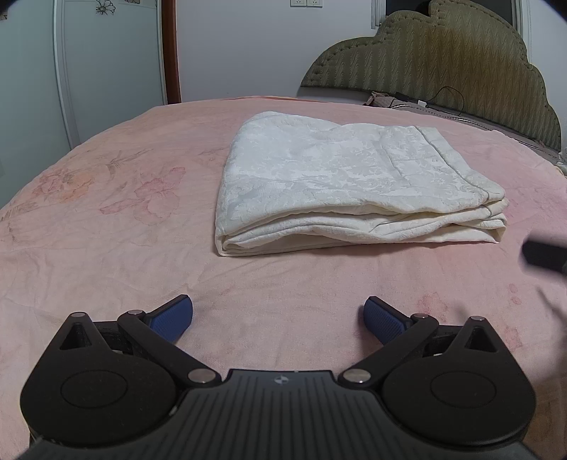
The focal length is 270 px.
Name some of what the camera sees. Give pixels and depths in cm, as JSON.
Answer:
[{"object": "padded headboard", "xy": [442, 64], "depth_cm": 103.7}, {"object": "pink floral blanket", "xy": [106, 219], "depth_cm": 20.0}, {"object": "wardrobe door", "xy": [106, 64], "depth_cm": 75.2}]

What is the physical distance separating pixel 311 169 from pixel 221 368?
187 mm

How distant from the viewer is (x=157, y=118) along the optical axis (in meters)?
0.49

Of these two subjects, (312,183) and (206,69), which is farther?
(206,69)

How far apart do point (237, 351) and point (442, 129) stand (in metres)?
0.66

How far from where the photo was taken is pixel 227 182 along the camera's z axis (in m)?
0.20

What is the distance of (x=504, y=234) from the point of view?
200 mm

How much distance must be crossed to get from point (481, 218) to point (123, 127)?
60.2 cm

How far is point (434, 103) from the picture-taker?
3.921 ft

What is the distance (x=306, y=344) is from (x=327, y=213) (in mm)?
79

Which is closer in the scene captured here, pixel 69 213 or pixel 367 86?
pixel 69 213

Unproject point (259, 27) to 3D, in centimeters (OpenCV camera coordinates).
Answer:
(-11.1, -114.5, 109.2)

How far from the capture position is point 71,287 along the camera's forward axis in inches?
5.48

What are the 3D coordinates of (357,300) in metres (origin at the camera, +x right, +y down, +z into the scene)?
(0.045, 0.036, 0.146)

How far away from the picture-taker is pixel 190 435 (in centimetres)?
4.0

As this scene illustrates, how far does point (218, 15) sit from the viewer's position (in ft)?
3.45

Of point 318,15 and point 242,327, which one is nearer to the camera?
point 242,327

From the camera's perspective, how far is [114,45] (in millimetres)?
755
